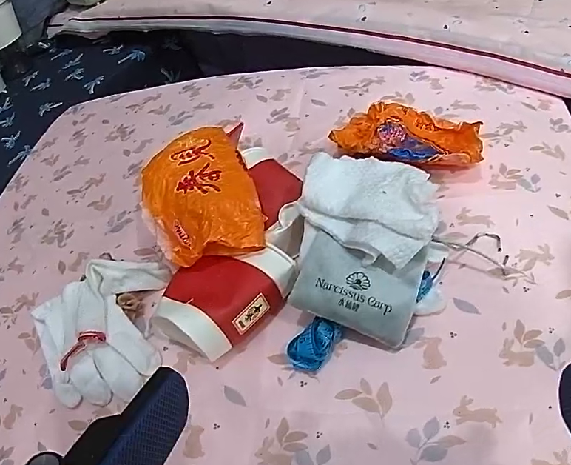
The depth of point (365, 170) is 31 centimeters.
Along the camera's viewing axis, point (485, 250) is 31 centimeters out.
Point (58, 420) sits 30 centimeters from the camera.
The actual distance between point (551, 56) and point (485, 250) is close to 26 centimeters.
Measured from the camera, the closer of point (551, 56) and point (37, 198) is point (551, 56).
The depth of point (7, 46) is 79 centimeters.
